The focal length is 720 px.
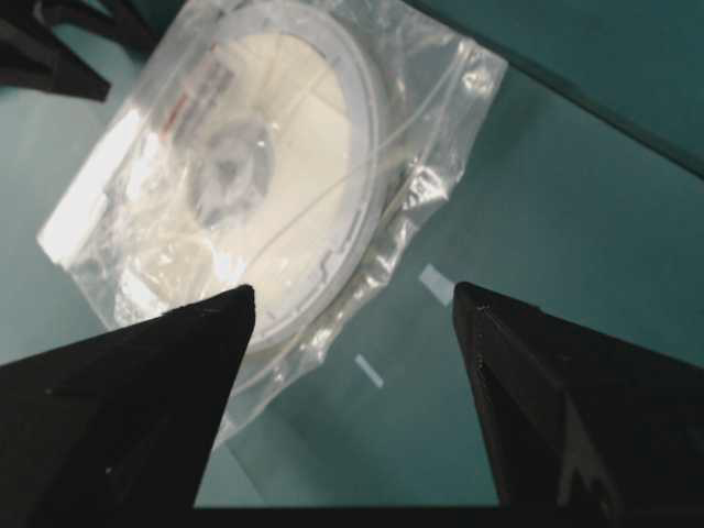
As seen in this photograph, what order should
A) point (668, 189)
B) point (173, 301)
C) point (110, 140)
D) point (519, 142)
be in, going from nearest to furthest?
point (668, 189) → point (519, 142) → point (173, 301) → point (110, 140)

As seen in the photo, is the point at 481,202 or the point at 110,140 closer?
the point at 481,202

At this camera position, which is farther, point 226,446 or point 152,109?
point 152,109

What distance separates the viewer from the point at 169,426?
0.416ft

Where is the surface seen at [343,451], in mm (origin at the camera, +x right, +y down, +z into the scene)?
(-2, 70, 281)

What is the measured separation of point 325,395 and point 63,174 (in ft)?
0.81

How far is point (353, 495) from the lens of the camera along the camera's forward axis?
27.5 cm

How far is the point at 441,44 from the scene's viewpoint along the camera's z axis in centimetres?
28.1

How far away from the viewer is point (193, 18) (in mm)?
377

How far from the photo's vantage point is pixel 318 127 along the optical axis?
31.1 centimetres

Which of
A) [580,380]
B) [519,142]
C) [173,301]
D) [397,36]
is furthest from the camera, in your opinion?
[173,301]

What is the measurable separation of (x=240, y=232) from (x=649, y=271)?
0.18 m

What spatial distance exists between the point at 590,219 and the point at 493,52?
8.0cm

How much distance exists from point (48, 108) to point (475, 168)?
0.32m

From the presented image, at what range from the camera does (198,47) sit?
1.215ft

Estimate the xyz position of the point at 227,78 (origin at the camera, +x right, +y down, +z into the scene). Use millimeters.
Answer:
(-60, -97, 352)

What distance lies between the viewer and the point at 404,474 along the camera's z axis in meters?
0.26

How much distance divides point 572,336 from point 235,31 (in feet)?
0.96

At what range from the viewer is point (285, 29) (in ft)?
1.09

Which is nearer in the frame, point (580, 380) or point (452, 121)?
point (580, 380)

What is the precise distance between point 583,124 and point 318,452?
160mm

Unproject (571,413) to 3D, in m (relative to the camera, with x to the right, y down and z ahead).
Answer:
(0.025, 0.016, 0.081)

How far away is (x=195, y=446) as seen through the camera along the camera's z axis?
0.12m
